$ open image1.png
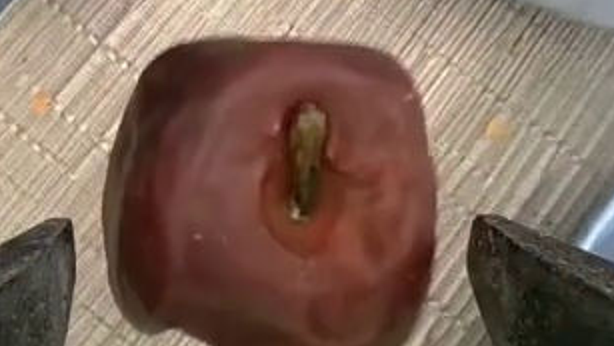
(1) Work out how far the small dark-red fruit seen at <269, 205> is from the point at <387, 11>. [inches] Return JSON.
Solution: {"result_in": 3.5}
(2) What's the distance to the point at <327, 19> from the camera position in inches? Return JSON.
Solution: {"result_in": 7.0}
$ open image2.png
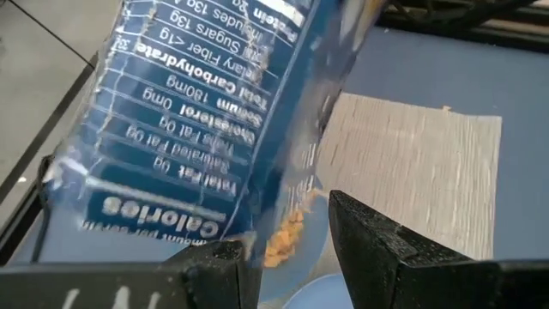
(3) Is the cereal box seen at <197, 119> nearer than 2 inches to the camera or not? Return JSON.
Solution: {"result": false}
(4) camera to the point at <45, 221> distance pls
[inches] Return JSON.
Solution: {"result_in": 15.4}
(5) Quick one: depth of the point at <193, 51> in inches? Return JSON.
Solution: {"result_in": 2.9}
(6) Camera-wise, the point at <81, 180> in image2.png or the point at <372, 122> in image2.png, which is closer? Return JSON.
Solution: {"result": "point at <81, 180> in image2.png"}
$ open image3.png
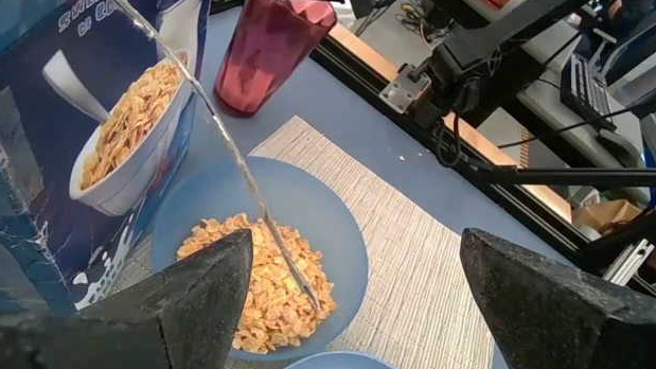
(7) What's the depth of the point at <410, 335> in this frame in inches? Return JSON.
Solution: {"result_in": 14.0}
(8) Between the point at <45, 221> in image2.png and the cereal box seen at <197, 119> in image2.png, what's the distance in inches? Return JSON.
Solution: {"result_in": 17.9}
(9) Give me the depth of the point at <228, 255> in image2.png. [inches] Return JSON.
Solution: {"result_in": 2.4}
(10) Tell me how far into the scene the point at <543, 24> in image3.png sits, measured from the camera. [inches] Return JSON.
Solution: {"result_in": 19.3}
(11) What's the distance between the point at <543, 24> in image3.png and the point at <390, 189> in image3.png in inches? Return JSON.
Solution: {"result_in": 12.8}
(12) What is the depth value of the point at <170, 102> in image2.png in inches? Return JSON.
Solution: {"result_in": 2.8}
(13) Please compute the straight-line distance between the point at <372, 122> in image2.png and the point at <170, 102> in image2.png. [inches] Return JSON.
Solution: {"result_in": 14.3}
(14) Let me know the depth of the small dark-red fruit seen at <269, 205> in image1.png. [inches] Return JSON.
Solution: {"result_in": 4.5}
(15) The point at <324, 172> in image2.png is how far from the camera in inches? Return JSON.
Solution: {"result_in": 14.7}
